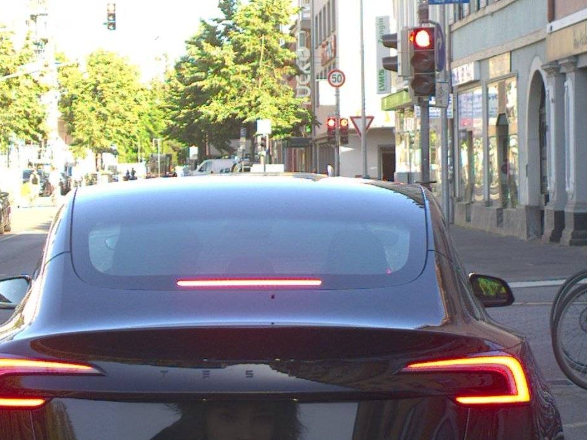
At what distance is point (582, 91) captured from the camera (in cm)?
3909

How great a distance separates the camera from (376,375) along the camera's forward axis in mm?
5815

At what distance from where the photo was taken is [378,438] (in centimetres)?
570

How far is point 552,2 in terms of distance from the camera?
4208 cm

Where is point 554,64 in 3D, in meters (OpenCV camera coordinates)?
(5.02, -2.96, 41.97)

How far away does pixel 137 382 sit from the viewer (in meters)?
5.68

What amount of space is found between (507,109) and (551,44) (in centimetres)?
658

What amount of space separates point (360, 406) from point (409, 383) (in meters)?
0.14

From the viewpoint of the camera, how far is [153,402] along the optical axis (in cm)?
578

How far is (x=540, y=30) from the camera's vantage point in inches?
1709

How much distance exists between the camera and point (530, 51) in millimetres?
44894

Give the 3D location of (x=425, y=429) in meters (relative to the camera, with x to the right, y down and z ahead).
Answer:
(0.34, 0.54, 5.71)

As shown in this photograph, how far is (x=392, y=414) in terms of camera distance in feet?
18.7

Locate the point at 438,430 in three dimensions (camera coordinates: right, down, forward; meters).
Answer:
(0.39, 0.55, 5.82)
